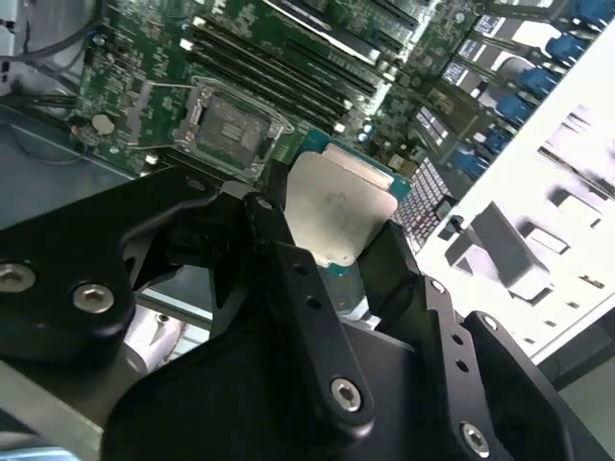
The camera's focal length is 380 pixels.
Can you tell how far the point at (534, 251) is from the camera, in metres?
Approximately 0.449 m
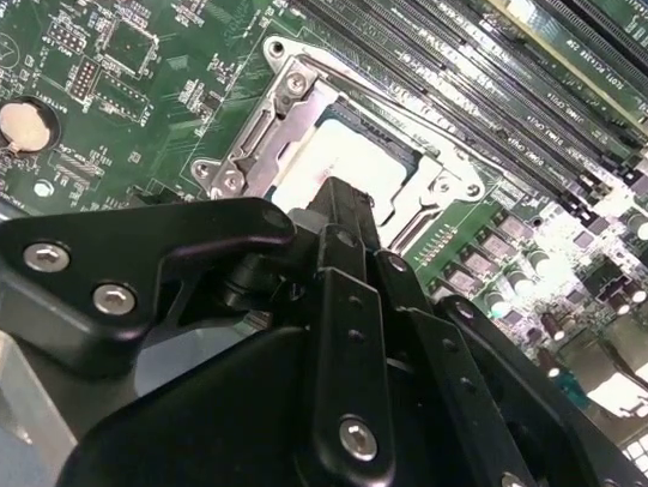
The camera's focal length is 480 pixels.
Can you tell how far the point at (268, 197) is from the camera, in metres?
Approximately 0.190 m
